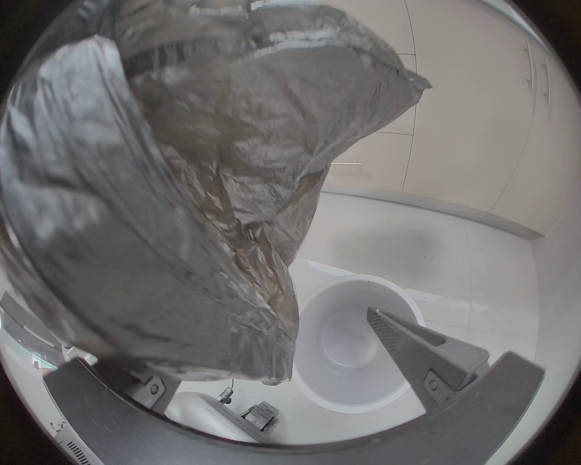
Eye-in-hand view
Prompt: Guess how far point (385,176) is from the lens.
Response: 0.488 m or so.

Prompt: distance from camera to point (375,257)?
Response: It's about 0.505 m away.

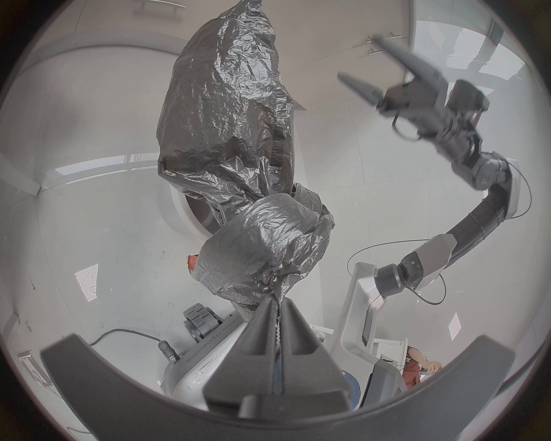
Prompt: Guess how far point (366,135) is from the lens.
Response: 0.725 m or so.

Prompt: distance from camera to point (186,286)?
Response: It's about 0.360 m away.

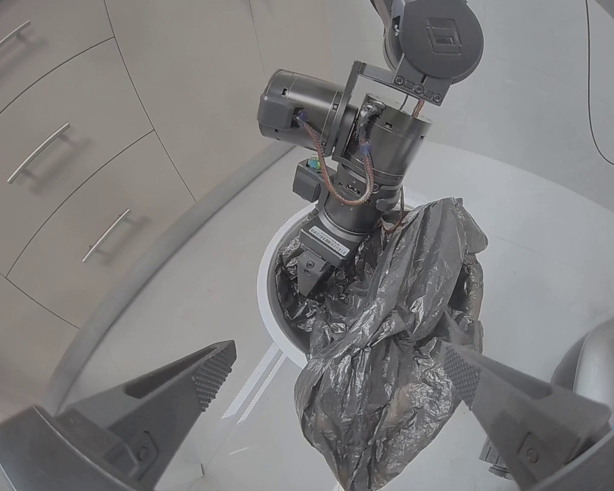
Prompt: Guess how far point (286,388) is from the lens.
Response: 0.360 m or so.

Prompt: distance from camera to point (221,281)?
Response: It's about 0.540 m away.

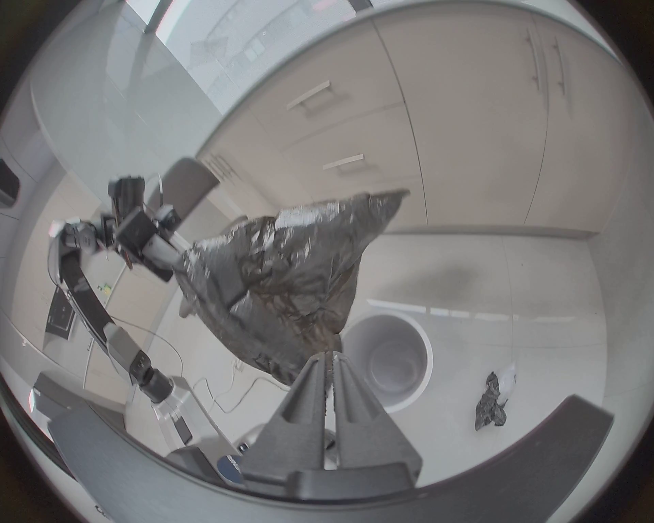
Prompt: Guess how far point (486,258) is from the lens.
Response: 0.538 m or so.

Prompt: distance from camera to point (369,362)?
Response: It's about 0.551 m away.

